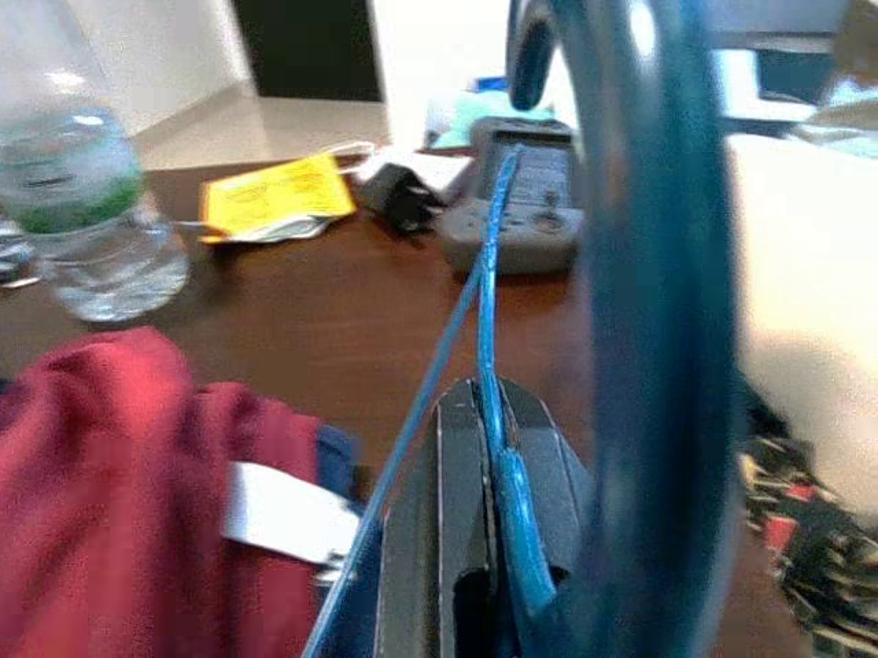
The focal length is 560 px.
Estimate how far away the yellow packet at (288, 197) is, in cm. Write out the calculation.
True span ≈ 12.9 cm
Edge pixels: (202, 219), (344, 183)
Span in the image = √((344 − 202)² + (219 − 183)²) = 146 px
Depth = focal length × true span ÷ span in the image = 560 × 12.9 ÷ 146 = 49.5 cm
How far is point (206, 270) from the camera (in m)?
0.436
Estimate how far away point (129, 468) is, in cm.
15.4
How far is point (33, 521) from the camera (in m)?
0.175
